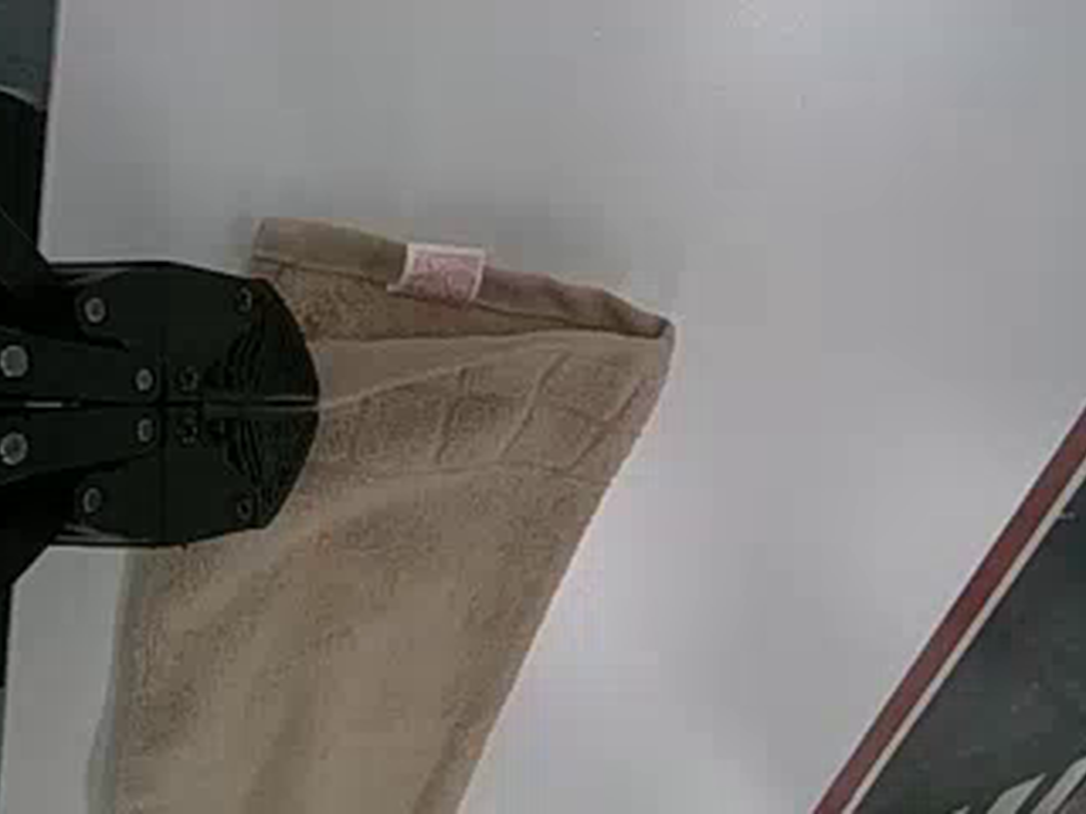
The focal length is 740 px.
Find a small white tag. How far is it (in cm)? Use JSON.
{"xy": [439, 279], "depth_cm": 24.1}
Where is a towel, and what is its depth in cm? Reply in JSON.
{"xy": [327, 635], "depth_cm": 29.1}
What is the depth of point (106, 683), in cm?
26.2
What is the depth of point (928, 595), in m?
0.55
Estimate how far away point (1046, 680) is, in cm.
368.1
